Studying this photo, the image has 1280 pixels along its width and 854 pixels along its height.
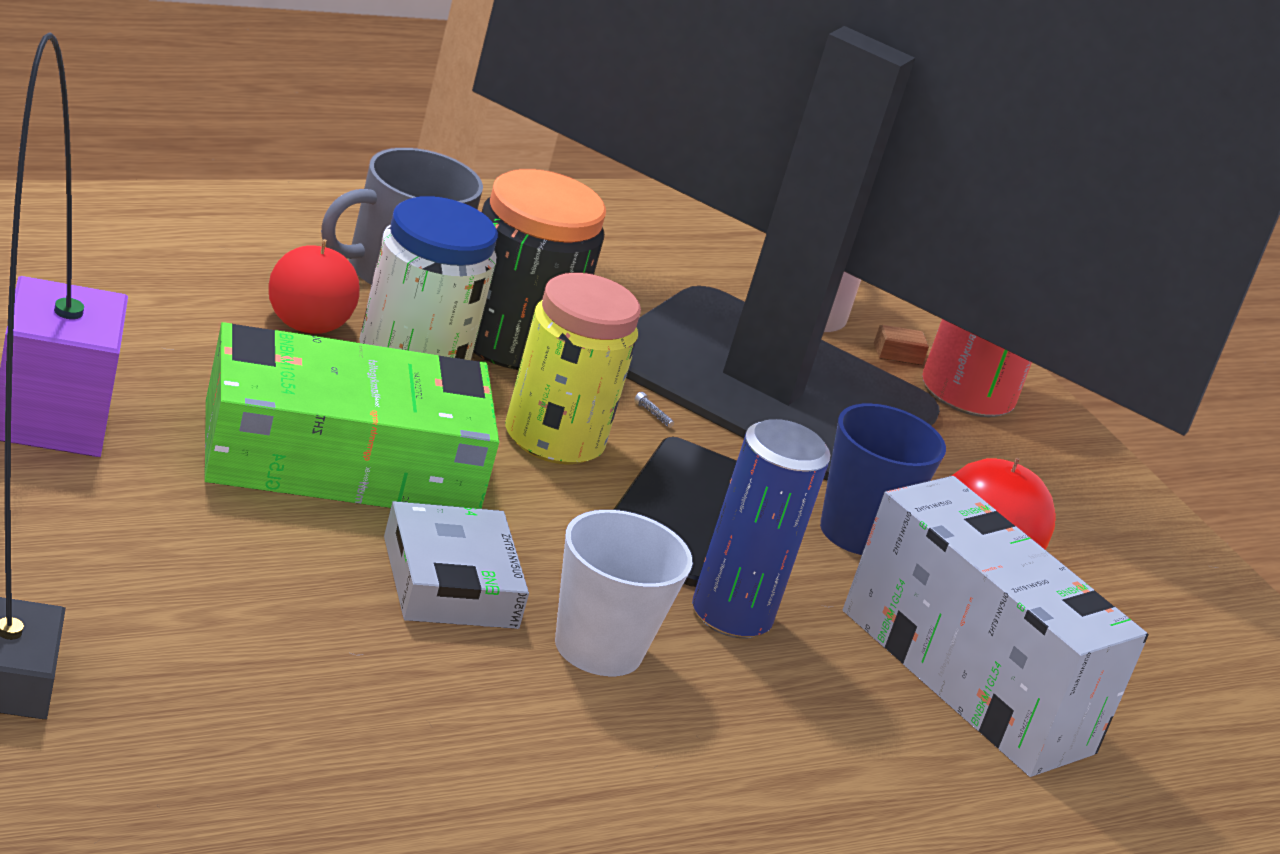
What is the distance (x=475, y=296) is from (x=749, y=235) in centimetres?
41.1

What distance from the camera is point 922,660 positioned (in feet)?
5.47

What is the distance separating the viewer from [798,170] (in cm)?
184.0

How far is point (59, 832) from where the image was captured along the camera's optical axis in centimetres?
135.6

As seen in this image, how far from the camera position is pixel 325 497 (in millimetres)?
1674

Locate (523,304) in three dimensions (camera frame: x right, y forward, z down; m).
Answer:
(-0.080, 1.841, -0.084)

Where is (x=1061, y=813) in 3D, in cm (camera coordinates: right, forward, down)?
(25.1, 159.0, 23.0)

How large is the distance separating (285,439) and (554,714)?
9.97 inches

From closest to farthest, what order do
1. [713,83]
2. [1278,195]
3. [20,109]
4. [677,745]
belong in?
[677,745] < [1278,195] < [713,83] < [20,109]

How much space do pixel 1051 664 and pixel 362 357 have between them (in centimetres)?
47.9

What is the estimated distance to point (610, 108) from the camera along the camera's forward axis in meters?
1.93

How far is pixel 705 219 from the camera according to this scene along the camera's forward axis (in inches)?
85.04

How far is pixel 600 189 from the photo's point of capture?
215.8cm

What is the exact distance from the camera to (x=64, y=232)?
1.88 metres

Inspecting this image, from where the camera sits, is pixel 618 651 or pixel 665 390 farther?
pixel 665 390

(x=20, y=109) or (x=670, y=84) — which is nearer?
(x=670, y=84)

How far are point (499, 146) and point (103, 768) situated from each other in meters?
2.15
